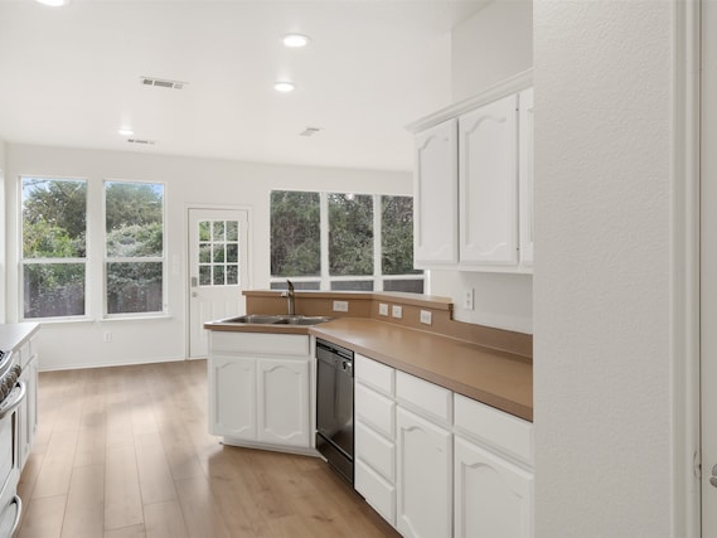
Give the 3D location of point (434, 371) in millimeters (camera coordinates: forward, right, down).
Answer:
(2123, 296, 401)

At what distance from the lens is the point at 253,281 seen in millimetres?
7104

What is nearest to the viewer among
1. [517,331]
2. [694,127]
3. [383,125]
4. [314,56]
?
[694,127]

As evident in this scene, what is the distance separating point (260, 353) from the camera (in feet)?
11.4

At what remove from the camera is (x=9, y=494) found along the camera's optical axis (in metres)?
2.37

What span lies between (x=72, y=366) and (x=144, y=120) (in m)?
3.10

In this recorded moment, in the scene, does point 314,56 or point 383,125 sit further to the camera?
point 383,125

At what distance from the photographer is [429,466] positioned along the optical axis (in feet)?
7.05

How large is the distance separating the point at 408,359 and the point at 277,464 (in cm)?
150

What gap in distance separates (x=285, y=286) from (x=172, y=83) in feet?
12.8

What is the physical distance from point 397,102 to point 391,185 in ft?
12.1

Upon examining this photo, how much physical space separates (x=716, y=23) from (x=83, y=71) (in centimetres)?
377

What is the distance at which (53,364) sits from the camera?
6095 millimetres

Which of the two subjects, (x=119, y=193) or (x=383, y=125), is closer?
(x=383, y=125)

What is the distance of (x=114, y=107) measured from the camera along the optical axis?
14.8 feet

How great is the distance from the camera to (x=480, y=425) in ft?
6.03

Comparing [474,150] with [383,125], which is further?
[383,125]

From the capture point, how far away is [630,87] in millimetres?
1035

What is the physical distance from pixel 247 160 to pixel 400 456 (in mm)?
5415

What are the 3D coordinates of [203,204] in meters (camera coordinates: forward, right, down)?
(6.81, -1.97, -0.82)

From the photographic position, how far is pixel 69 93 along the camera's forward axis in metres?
4.10

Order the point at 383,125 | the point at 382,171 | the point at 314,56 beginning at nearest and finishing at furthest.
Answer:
the point at 314,56 → the point at 383,125 → the point at 382,171

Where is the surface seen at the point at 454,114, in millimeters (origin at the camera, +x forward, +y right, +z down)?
(2498, 441, -715)
